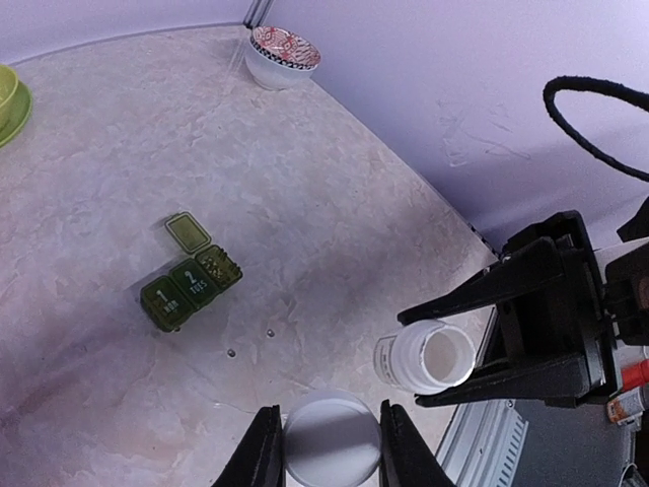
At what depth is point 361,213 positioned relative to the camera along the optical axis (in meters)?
0.469

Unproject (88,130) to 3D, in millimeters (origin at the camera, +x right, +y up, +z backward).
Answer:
(-267, 128, -329)

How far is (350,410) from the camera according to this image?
3.42 inches

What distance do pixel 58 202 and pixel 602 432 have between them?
2.949 feet

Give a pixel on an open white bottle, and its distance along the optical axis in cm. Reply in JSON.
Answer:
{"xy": [426, 357], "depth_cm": 13.4}

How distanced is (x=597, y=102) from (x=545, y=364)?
1.789ft

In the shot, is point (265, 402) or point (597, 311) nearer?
point (597, 311)

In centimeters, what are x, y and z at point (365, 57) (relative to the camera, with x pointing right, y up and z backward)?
(7.8, 36.4, -63.2)

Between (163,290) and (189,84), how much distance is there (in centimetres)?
33.4

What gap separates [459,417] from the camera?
1.161 ft

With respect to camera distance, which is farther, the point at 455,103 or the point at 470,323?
the point at 455,103

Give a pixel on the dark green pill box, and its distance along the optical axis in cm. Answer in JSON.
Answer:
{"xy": [191, 287], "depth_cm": 27.3}

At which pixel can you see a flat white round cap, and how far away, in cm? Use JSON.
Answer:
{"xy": [330, 436], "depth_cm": 8.4}

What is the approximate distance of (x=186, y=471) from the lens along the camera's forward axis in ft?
0.697

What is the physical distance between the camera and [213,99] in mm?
458

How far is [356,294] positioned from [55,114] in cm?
41.1

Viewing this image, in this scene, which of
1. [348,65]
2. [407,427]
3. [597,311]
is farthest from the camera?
[348,65]

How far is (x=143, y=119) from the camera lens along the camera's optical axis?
0.376 metres

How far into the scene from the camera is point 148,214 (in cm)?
31.7

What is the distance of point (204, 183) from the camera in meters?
0.370
